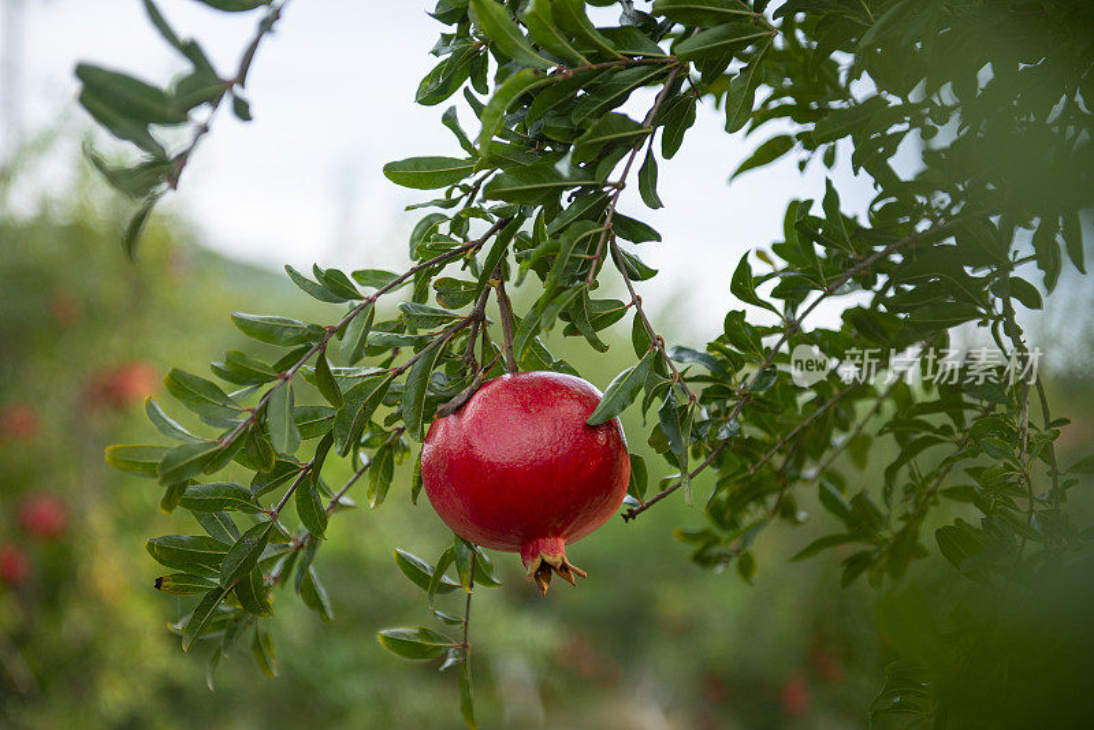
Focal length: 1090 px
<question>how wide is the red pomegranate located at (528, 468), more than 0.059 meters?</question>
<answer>Yes.</answer>
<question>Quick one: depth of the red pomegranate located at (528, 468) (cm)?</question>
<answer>It's about 43.9 centimeters away.</answer>
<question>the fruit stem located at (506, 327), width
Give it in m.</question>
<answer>Approximately 0.004 meters.</answer>
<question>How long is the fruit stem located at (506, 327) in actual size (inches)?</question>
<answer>My estimate is 1.9 inches.</answer>
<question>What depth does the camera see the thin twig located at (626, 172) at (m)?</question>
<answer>Estimated at 0.447 meters.</answer>
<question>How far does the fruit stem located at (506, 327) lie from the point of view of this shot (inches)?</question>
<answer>Somewhere near 19.2 inches.</answer>
